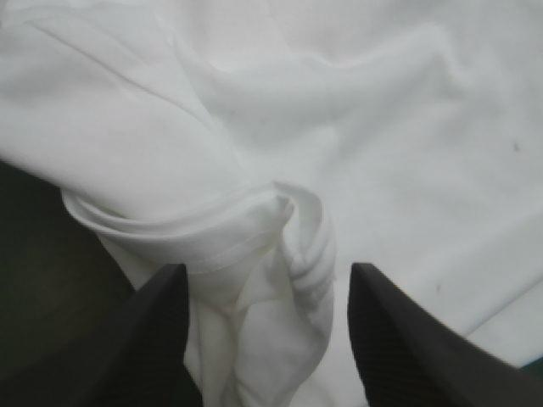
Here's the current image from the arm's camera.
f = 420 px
Operator: Depth of point <321, 25> minus depth of point <81, 170> in mm?
Robot: Something like 37 mm.
Operator: How far away from the viewer does point <117, 133> sit in mm?
Robot: That's 159 mm.
Operator: What depth would a depth sensor at the camera report for point <55, 57> in mm?
Robot: It's roughly 156 mm from the lens.
Operator: How far is point <250, 389> from where the picture was taken in mm?
Robot: Estimated at 152 mm.
Operator: Measure the straight-line distance from point <321, 25> to point <292, 80>. Use mm.
Robot: approx 28 mm
Operator: Now find how far point <81, 170> is from point <250, 389>. Use mm.
Robot: ~99 mm
Operator: Point <117, 133> from point <239, 78>, distance in mm?
Robot: My estimate is 56 mm.
